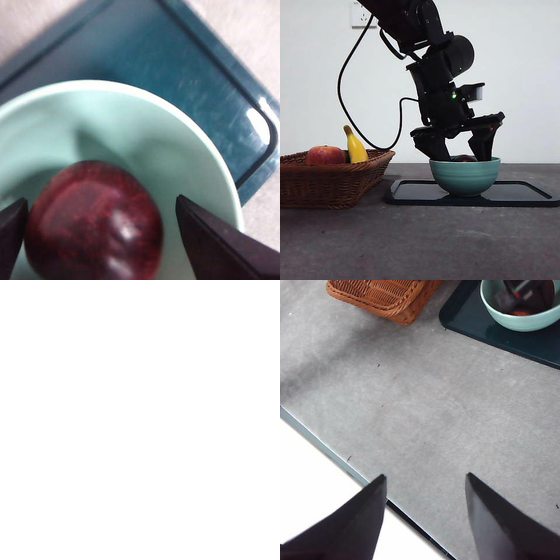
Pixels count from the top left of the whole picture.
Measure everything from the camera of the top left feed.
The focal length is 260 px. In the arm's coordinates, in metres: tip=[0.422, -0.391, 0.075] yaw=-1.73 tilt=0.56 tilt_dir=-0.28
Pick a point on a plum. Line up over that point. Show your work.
Plum: pixel (94, 222)
Spot straight below the gripper: (105, 203)
Offset right in the picture ≈ -0.006 m
Offset up in the picture ≈ -0.006 m
Picture right, in the arm's axes = (cos(yaw), sin(yaw)) = (cos(-1.73), sin(-1.73)) = (-0.159, -0.987)
Picture up, in the arm's axes = (-sin(yaw), cos(yaw)) = (0.987, -0.159)
Move = offset right × picture right + offset up × picture up = -0.006 × (-0.159, -0.987) + (-0.006) × (0.987, -0.159) = (-0.005, 0.007) m
Goal = tip + move = (0.422, -0.391) + (-0.005, 0.007) = (0.417, -0.384) m
Length of the move = √((-0.005)² + 0.007²) = 0.009 m
Already lined up (within 0.02 m)? 0.009 < 0.02, so yes
